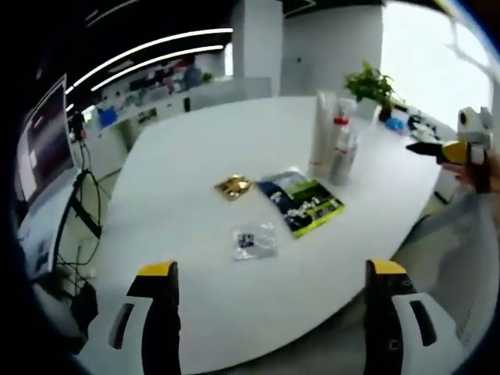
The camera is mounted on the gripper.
### Measure the width of the gold packet from the image. Tell me briefly.
Approximately 62 mm.

### Which is at a greater distance from the camera, the gold packet or the potted plant at (369, 86)? Answer in a sentence.
The potted plant, it's more distant.

### Could you work out the distance between the potted plant at (369, 86) and the gold packet at (237, 185)? Tell me briefly.
About 999 mm, straight-line.

